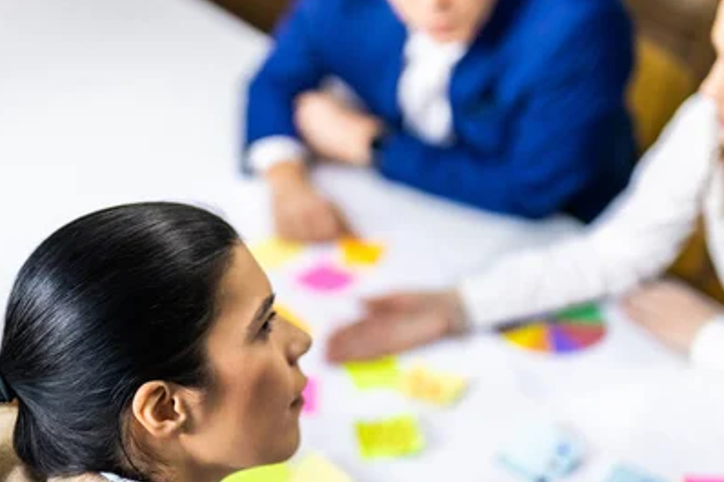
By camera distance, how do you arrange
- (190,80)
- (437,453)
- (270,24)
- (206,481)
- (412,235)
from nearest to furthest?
(206,481), (437,453), (412,235), (190,80), (270,24)

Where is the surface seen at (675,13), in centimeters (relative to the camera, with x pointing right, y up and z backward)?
(101, 73, -385)

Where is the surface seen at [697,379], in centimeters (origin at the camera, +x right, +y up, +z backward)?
(43, -18, -153)

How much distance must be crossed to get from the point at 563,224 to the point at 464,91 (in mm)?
276

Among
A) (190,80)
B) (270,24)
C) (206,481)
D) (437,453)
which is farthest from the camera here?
(270,24)

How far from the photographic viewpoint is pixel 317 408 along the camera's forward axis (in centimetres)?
147

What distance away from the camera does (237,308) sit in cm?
100

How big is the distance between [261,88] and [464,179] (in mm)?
429

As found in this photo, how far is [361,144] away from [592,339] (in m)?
0.54

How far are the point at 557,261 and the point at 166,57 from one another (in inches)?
37.9

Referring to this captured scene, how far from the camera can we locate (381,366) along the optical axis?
60.4 inches

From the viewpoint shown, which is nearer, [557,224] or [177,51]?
[557,224]

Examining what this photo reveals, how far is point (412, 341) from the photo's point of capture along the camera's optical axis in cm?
156

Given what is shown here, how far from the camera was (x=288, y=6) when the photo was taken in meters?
4.18

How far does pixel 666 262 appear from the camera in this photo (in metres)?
1.72

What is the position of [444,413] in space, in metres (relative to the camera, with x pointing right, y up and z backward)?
(0.10, -0.22, -1.47)

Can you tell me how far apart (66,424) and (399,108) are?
122 centimetres

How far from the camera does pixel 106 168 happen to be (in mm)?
1921

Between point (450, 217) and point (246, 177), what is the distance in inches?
13.6

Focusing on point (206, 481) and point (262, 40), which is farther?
point (262, 40)

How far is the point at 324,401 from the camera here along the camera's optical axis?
58.2 inches

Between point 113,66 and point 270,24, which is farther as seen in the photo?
point 270,24

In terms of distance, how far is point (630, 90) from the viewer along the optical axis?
2.28 metres
